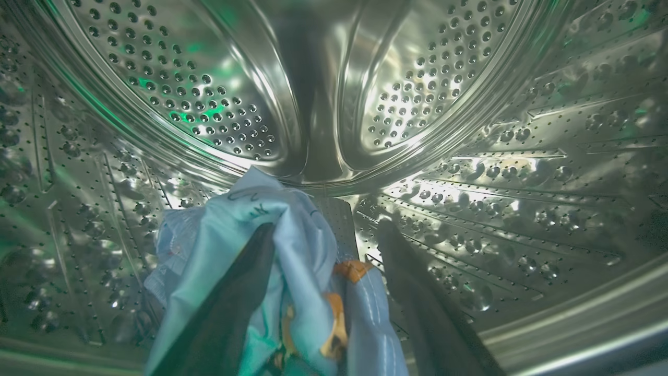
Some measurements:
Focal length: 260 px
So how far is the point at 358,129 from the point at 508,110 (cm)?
about 17.1 centimeters
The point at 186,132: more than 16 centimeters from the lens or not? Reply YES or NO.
YES
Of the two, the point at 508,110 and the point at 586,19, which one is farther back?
the point at 508,110
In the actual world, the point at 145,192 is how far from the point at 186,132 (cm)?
about 9.5 centimeters
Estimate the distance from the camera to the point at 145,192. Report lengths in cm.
about 26.8 centimeters
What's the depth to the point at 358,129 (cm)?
about 32.5 centimeters
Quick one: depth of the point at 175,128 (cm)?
about 31.2 centimeters
